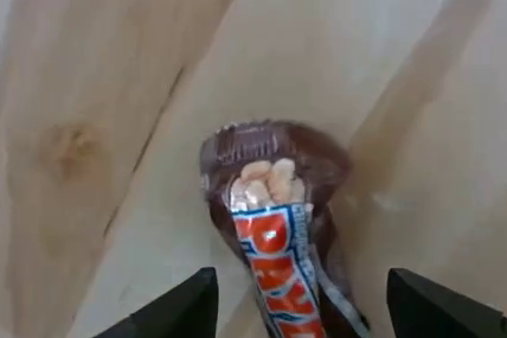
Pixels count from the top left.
Operator: Need depth of the dark brown candy bar from the camera. Report lengths in metres. Answer in JSON.
Robot: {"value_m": 0.091}
Operator: I'm trying to aim at the dark brown candy bar — tell me the sideways and up/down shift. Report lengths in metres. Answer in JSON. Count left and down as positive.
Robot: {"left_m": 0.009, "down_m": -0.035}
